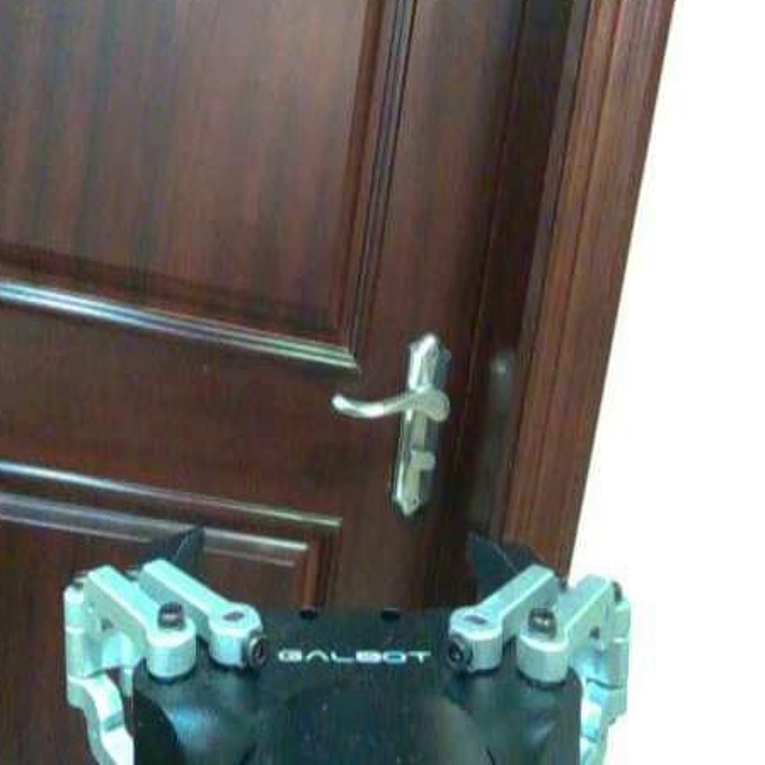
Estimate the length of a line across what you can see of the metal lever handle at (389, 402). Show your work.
Actual size ≈ 10.8 cm
Endpoints: (333, 400), (448, 405)
Size in pixels = √((448 − 333)² + (405 − 400)²) = 115 px
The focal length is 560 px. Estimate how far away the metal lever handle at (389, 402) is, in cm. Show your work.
Distance = focal length × actual size / size in pixels = 560 × 10.8 / 115 = 52.6 cm
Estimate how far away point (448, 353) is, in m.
0.547
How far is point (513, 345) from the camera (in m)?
0.479
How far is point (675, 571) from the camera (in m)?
0.503
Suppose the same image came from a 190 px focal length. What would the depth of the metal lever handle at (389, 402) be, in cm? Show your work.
Distance = focal length × actual size / size in pixels = 190 × 10.8 / 115 = 17.8 cm
